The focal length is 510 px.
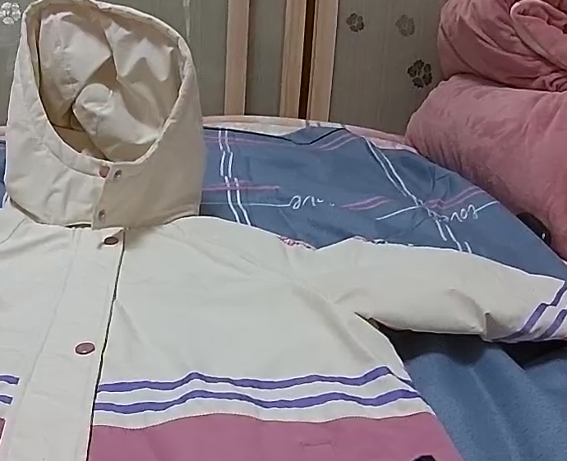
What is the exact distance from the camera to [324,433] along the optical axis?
0.975 ft

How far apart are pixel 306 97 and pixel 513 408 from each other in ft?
3.60

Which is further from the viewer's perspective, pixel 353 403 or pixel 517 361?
pixel 517 361

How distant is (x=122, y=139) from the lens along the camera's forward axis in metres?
0.59

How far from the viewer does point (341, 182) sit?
0.86 metres

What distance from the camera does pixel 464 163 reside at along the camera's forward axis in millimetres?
927

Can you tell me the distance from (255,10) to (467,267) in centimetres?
97.0

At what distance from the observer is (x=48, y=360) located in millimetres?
328

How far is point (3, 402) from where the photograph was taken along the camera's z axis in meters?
0.28

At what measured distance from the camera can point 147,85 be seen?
1.908 feet

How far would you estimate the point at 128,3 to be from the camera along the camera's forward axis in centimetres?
109.8

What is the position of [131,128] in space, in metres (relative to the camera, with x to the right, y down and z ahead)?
(-0.183, -0.130, 0.599)

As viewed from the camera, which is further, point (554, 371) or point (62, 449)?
point (554, 371)

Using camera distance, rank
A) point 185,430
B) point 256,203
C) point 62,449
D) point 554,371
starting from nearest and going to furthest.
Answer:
point 62,449 < point 185,430 < point 554,371 < point 256,203

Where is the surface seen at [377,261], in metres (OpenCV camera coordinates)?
(0.091, 0.028, 0.484)

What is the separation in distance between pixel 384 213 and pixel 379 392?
1.409ft

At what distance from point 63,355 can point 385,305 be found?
25.6 cm

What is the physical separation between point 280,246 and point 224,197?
0.19m

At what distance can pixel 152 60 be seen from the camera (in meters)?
0.56

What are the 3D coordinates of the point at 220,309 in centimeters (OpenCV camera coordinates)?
(-5.2, 6.6, 41.8)

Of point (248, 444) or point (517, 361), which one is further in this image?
point (517, 361)

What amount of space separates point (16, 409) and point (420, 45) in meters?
1.33

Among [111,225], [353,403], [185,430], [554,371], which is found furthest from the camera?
[111,225]
